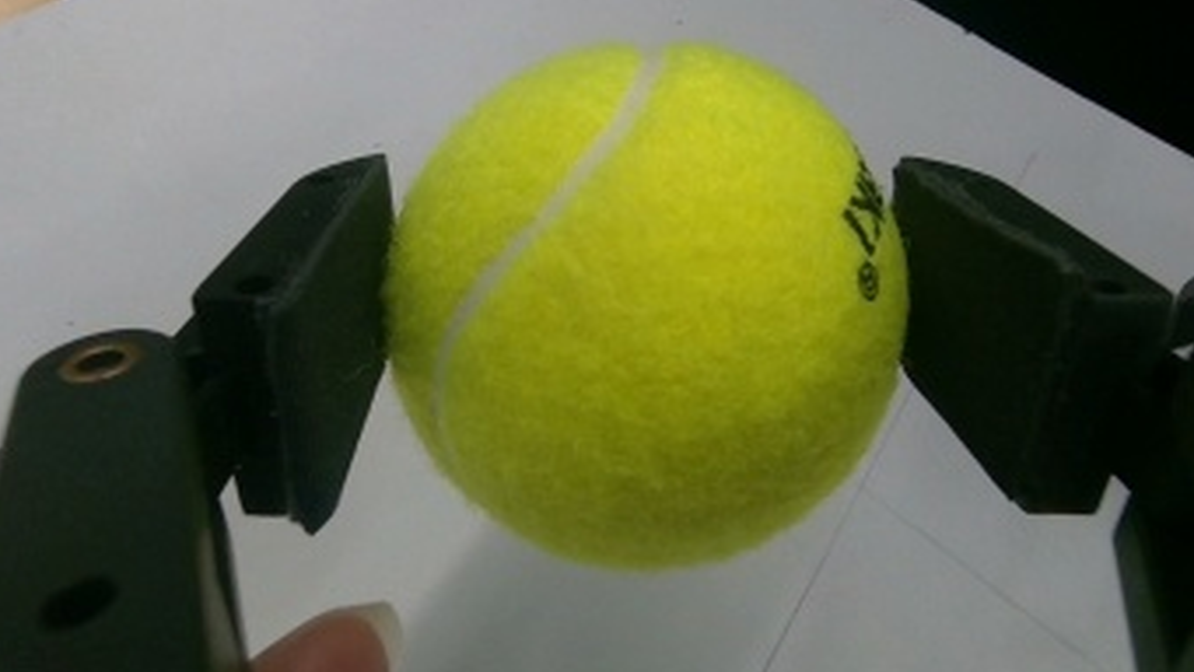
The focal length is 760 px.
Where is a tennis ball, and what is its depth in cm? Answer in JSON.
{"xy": [646, 306], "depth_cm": 8.3}
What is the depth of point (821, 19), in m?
0.341
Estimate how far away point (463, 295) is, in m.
0.090
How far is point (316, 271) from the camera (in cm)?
8.2
